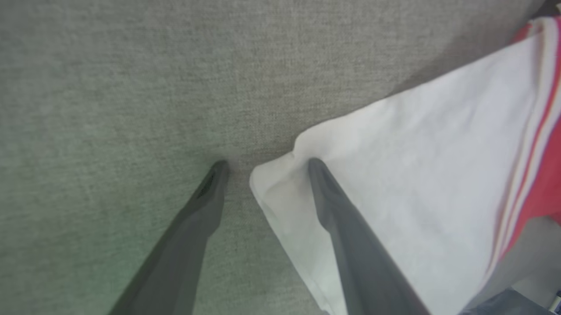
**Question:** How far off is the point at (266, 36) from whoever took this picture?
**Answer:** 0.089 m

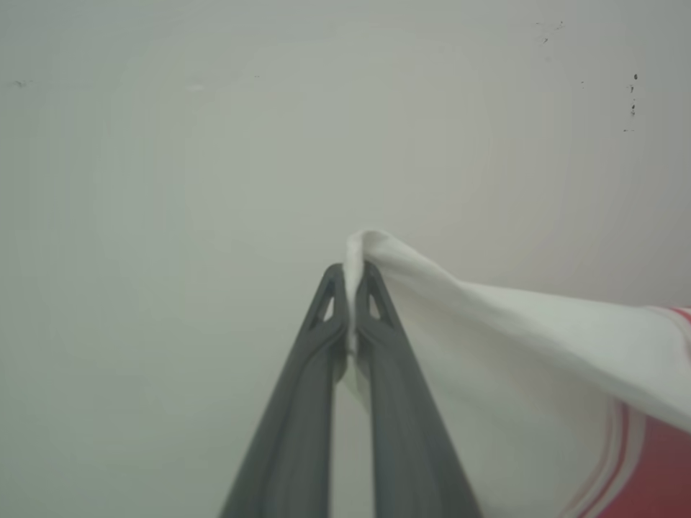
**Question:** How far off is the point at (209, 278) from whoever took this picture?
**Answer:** 0.331 m

